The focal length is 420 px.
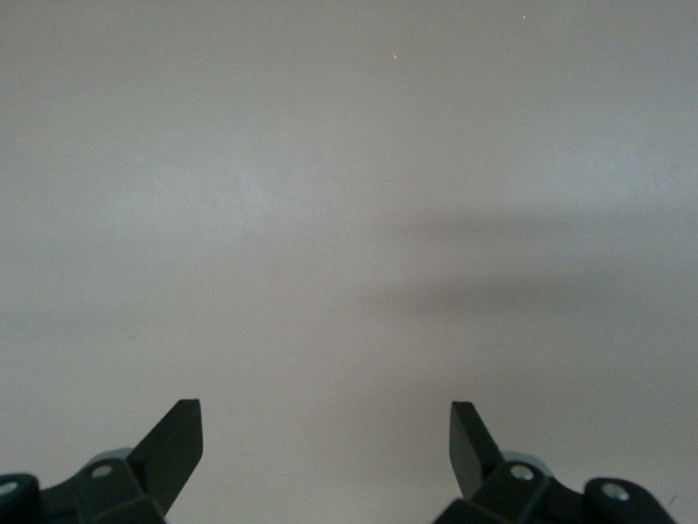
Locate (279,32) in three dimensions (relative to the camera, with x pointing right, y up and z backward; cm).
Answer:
(-8.7, 28.2, -50.3)

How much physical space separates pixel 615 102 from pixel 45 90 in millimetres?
694

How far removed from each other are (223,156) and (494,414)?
19.42 inches

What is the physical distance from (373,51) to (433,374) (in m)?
0.412

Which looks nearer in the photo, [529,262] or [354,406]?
[529,262]

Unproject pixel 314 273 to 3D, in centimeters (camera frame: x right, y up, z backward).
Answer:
(-4.8, -0.7, -54.3)

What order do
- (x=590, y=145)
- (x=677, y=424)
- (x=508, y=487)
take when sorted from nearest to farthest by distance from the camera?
(x=508, y=487), (x=590, y=145), (x=677, y=424)

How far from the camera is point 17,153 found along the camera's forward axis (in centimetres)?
53.6

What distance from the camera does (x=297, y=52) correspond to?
50.5 cm

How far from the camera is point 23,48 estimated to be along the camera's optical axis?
516mm

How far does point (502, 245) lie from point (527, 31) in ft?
0.825

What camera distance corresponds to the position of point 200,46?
0.508 metres

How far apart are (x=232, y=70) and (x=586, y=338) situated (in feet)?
1.825

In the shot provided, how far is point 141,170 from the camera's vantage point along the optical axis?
53.3 cm

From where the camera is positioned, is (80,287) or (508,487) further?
(80,287)

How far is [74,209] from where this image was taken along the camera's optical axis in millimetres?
544

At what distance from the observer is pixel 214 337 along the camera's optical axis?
1.849ft

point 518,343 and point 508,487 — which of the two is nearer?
point 508,487

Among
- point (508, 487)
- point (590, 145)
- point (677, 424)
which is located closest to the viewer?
point (508, 487)

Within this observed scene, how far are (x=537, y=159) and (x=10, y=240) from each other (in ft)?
2.235

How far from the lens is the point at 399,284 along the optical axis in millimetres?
541

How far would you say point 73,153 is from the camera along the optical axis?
1.750 feet

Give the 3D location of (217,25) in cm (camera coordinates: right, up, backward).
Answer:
(-16.2, 29.1, -50.5)
